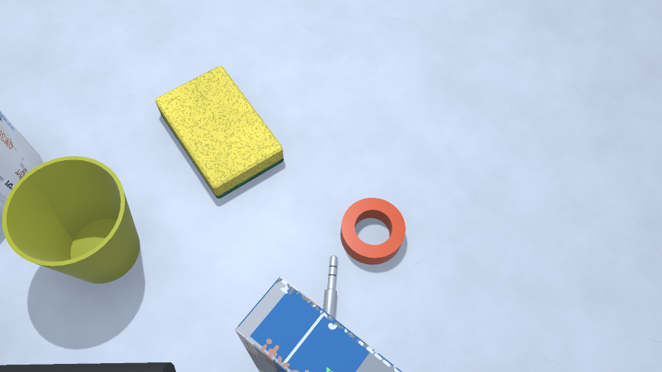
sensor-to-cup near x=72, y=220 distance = 0.483 meters.
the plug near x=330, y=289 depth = 0.476 meters.
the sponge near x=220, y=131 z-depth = 0.518 meters.
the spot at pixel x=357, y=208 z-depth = 0.498 meters.
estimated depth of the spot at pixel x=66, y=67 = 0.573 meters.
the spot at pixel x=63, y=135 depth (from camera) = 0.540 meters.
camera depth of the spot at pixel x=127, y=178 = 0.524 meters.
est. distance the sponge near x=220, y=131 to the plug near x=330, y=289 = 0.172 meters.
